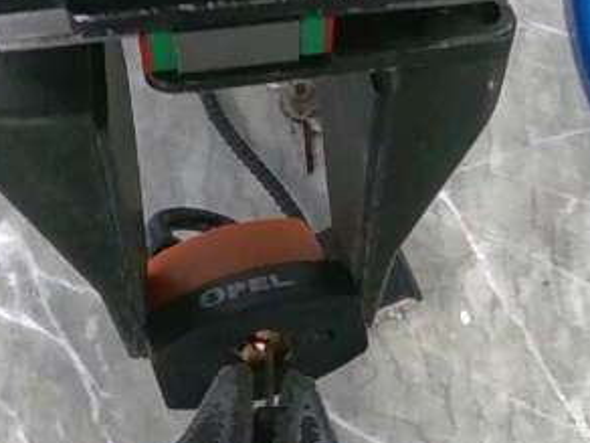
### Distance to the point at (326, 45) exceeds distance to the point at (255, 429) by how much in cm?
2.7 cm.

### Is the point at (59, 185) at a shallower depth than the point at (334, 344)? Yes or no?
Yes.

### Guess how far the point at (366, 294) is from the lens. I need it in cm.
19.1 cm.

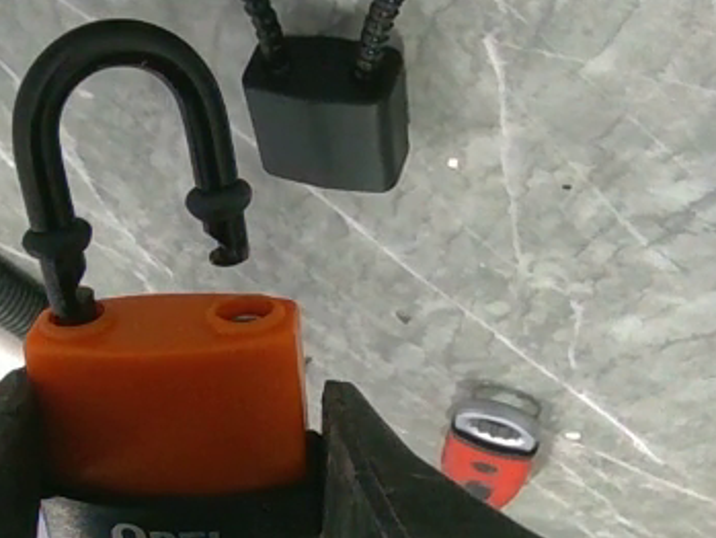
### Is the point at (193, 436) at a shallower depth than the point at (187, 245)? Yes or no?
Yes.

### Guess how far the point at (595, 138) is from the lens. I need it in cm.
20.3 cm.

